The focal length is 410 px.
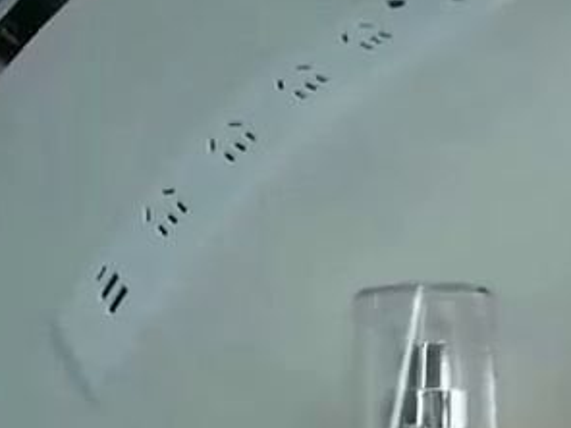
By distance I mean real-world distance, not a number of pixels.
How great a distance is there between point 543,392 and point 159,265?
0.160 m

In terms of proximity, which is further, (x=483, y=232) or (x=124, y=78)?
(x=124, y=78)

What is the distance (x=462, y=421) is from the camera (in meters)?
0.079

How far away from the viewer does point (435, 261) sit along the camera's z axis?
0.133 meters

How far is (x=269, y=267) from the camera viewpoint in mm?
155

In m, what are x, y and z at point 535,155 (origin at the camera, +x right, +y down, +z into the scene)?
(0.094, -0.029, 0.140)

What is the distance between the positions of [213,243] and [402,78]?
11.0 cm

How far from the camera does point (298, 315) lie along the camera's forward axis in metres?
0.142

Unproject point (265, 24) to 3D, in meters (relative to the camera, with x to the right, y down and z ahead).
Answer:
(-0.022, -0.119, 0.238)

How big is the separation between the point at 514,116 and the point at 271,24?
0.154 m

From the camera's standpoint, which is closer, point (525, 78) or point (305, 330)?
point (305, 330)

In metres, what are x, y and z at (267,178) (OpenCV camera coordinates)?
(-0.008, -0.015, 0.175)

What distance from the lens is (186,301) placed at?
16.2 centimetres

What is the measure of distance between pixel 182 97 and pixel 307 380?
17.3 cm

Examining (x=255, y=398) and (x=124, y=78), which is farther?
(x=124, y=78)

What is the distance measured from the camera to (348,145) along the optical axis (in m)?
0.169

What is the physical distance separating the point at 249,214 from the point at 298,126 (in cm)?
4.6

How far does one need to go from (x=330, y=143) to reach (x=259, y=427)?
0.114 m

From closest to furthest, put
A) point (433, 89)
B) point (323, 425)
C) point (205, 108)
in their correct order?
point (323, 425) < point (433, 89) < point (205, 108)

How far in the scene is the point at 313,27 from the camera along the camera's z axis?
220 millimetres

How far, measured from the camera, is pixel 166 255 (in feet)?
0.579

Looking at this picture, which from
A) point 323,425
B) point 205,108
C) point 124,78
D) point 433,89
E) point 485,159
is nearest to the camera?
point 323,425

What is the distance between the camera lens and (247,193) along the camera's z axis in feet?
0.573
